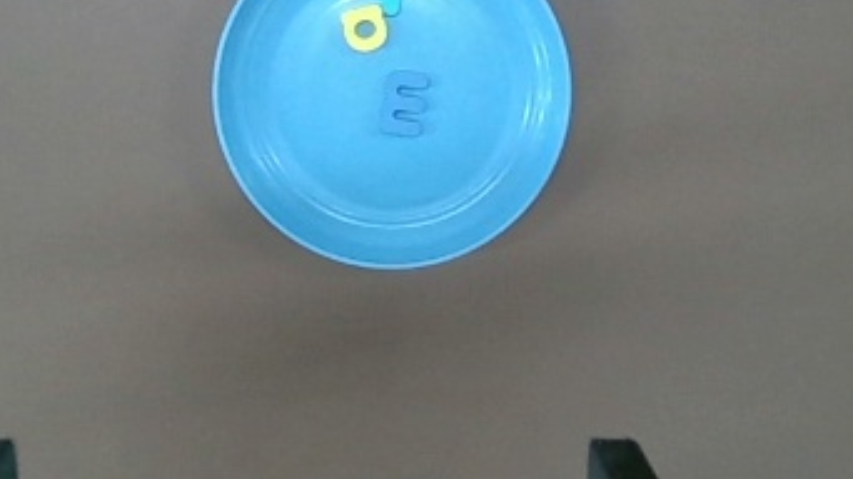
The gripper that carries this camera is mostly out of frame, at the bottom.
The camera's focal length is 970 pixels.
Question: How far in the gripper's pointing direction does the blue plate located at <390, 135> lie beyond the fingertips? No need to be exact. Reply in plain English.
Answer: The along-axis distance from the fingertips to the blue plate located at <390, 135> works out to 39 centimetres.

Question: Give the two-axis move, ignoring depth, that centers the gripper on the blue plate located at <390, 135>. No need to be exact. Reply in plain English.
Answer: To point right at the blue plate located at <390, 135>, I need to shift 2 centimetres right and 0 centimetres up.

